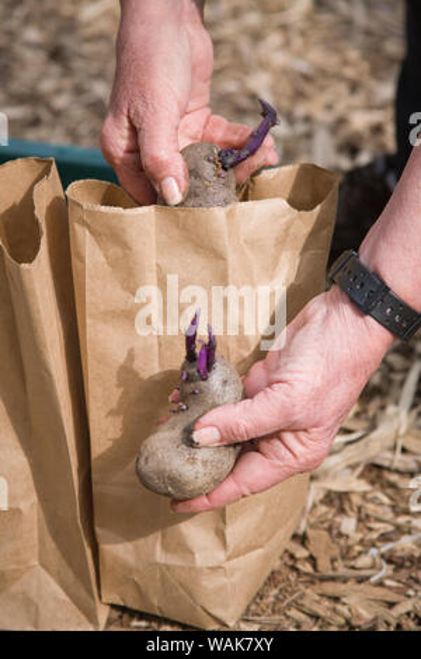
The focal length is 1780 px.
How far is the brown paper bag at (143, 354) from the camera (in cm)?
100.5
